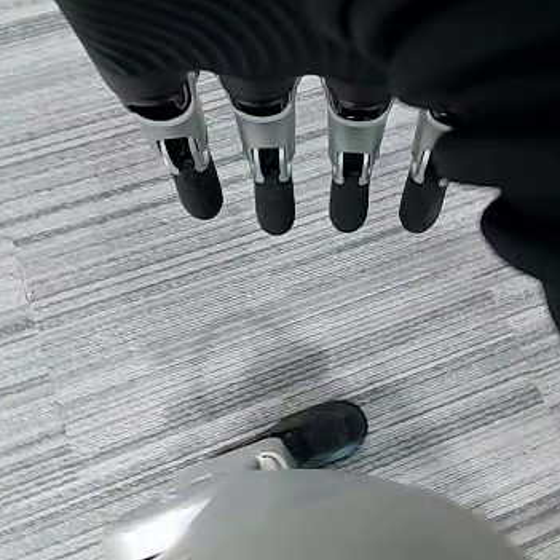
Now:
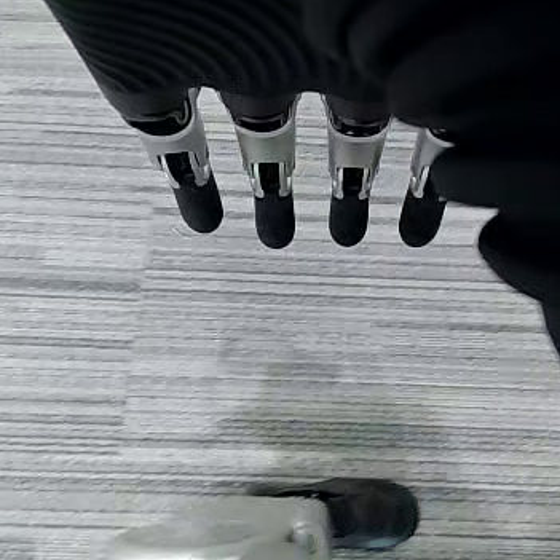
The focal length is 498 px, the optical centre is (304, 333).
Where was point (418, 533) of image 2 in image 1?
[367, 433]
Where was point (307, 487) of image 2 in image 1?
[262, 434]
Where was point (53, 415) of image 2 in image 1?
[0, 470]
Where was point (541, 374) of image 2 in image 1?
[420, 261]
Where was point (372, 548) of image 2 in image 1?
[333, 460]
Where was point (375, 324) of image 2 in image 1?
[267, 272]
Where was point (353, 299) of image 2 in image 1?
[238, 257]
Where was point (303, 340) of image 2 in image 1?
[208, 311]
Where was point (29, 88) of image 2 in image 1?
out of view
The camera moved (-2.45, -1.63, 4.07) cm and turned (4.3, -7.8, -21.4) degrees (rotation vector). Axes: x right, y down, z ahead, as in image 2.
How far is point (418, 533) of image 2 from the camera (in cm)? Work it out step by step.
Match in image 1: (367, 433)
Lens distortion: small
Without the rotation = (367, 433) rotated by (-4.3, 7.8, 21.4) degrees = (388, 504)
Parallax in x = 388 - 418 = -30 px
Pixels from centre = 388 - 304 = 84 px
Depth = (focal length * move right - pixels from centre * move ahead) / parallax = (498 * (-2.45) - 84 * 4.07) / (-30) = (-1220.1 - 341.88) / (-30) = -1561.98 / (-30) = 52.1 cm
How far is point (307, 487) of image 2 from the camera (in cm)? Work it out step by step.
Match in image 1: (262, 434)
Lens distortion: small
Without the rotation = (262, 434) rotated by (-4.3, 7.8, 21.4) degrees = (287, 462)
Parallax in y = 462 - 487 = -25 px
Pixels from centre = 462 - 333 = 129 px
Depth = (focal length * move down - pixels from centre * move ahead) / parallax = (498 * (-1.63) - 129 * 4.07) / (-25) = (-811.74 - 525.03) / (-25) = -1336.77 / (-25) = 53.5 cm
